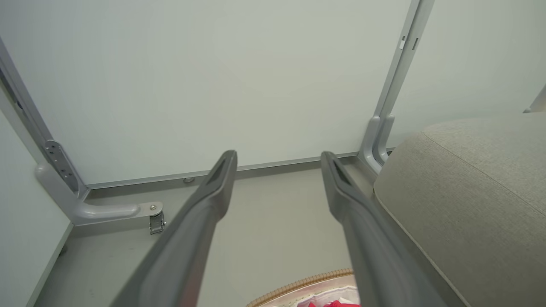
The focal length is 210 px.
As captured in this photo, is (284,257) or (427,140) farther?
(284,257)

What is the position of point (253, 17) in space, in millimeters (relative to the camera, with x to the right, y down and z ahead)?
(-50, -355, 498)

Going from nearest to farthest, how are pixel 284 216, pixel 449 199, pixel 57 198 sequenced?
pixel 449 199, pixel 57 198, pixel 284 216

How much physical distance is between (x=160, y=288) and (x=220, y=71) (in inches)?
22.94

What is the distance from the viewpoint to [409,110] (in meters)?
0.81

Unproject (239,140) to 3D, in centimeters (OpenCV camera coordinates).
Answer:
(-11.5, -7.2, 69.7)

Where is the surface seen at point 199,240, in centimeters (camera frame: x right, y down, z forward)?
(-2.5, 2.7, 7.0)

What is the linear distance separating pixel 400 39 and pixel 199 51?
599mm

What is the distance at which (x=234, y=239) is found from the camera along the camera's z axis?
62.8 cm

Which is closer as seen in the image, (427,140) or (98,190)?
(427,140)

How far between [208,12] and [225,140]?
0.35 m

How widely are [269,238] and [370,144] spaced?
538 millimetres

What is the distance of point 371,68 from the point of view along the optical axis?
0.66 meters

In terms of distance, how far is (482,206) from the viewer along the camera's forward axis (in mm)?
360

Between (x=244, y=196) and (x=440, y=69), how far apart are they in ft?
2.79

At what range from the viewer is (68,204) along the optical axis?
0.51 m

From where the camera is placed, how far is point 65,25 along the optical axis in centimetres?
41.0

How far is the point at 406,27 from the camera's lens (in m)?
0.61

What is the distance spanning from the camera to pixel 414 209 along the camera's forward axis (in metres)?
0.49

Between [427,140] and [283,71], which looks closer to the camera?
[427,140]

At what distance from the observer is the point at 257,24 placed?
509 mm

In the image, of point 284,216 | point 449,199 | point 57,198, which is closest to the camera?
point 449,199

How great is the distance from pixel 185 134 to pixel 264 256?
434mm
